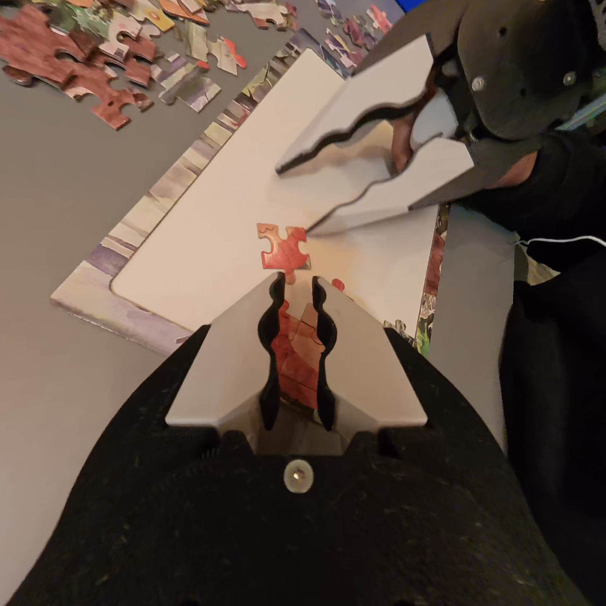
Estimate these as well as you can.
(1) Depth reading at the puzzle tray at [210, 229]? In m, please. Return JSON.
Solution: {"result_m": 0.145}
(2) I want to know how far the smooth grey table at [65, 164] is from the camera. In m, please. Return JSON.
Solution: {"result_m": 0.120}
(3) Not the pixel distance, the real one: how far is the puzzle tray at [210, 229] from the smooth grey table at [65, 164]? In m, please. Return JSON.
Solution: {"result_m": 0.068}
(4) How much farther into the scene does the spot at pixel [568, 217] lie than the spot at pixel [130, 23]? In m, please. Return JSON.
Solution: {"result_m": 0.133}
(5) Need depth of the spot at pixel [88, 307] from the camera. In m, please. Return JSON.
Solution: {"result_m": 0.111}
